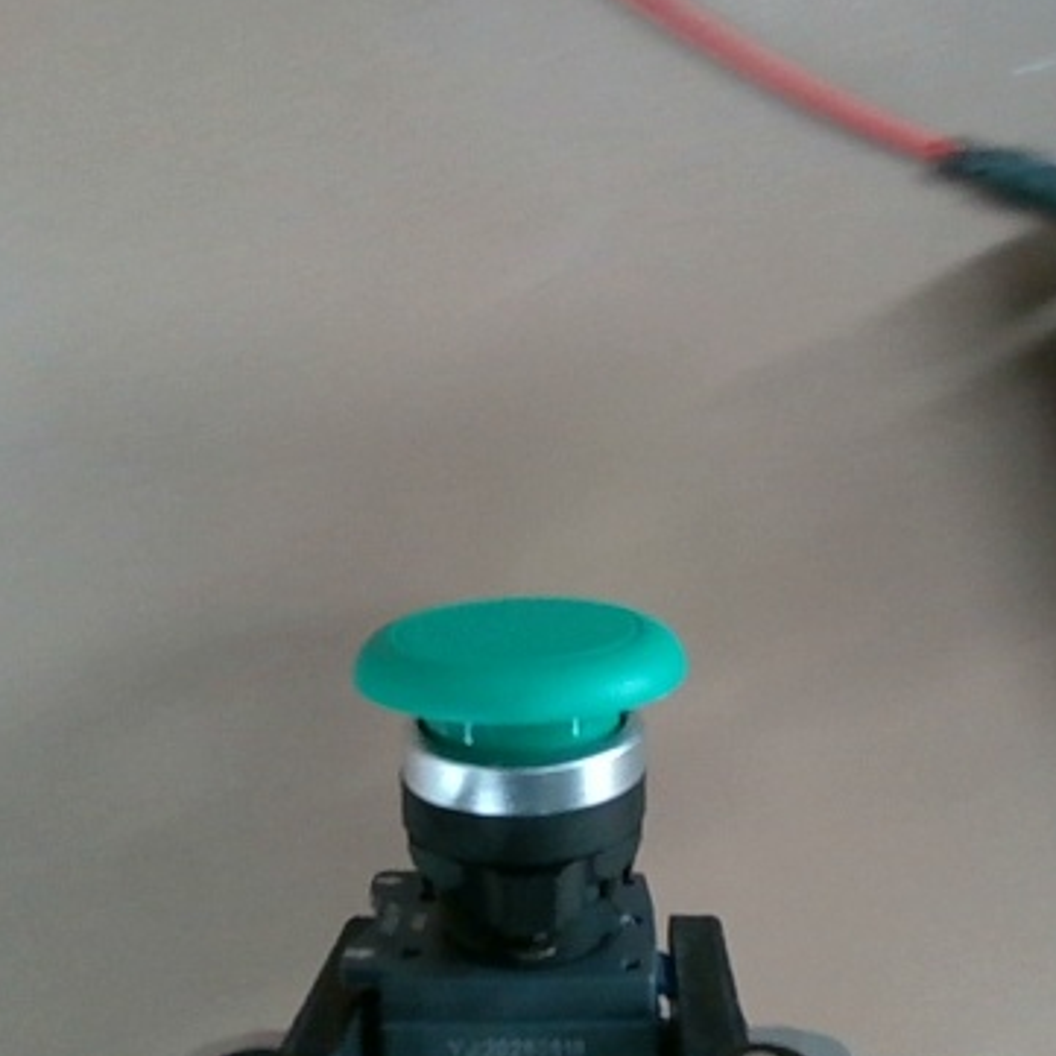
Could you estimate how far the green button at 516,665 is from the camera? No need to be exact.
13 centimeters
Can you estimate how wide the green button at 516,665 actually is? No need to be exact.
4 centimeters
